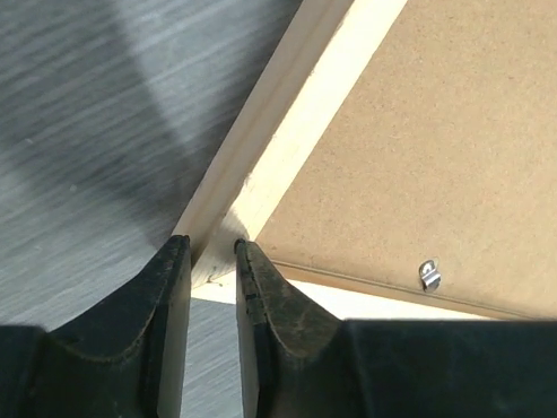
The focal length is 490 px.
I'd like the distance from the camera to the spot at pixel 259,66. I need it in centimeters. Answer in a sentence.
The depth is 13.9 cm.
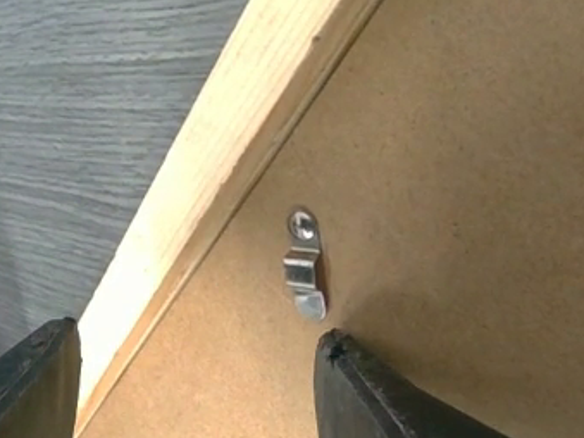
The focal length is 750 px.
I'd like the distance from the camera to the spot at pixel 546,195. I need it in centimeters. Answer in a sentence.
The depth is 11.6 cm.
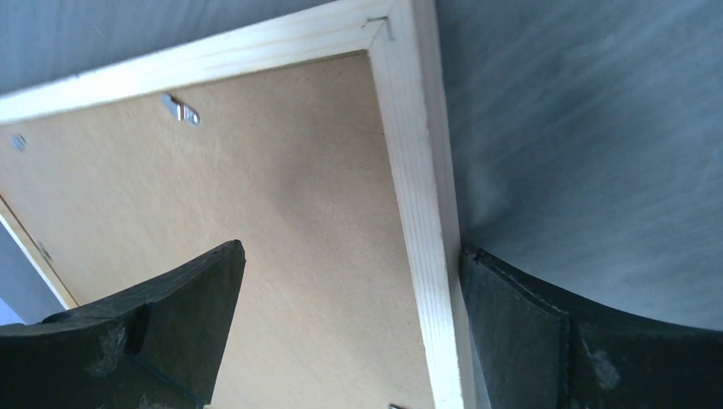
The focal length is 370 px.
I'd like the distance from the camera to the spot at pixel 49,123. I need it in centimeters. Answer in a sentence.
The depth is 24.4 cm.
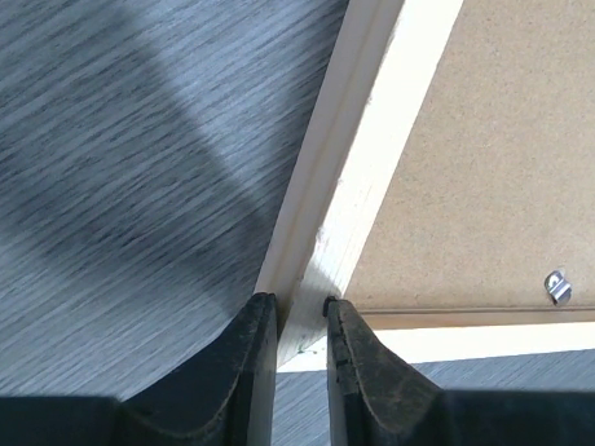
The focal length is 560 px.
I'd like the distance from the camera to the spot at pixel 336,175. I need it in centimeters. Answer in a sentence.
The depth is 13.1 cm.
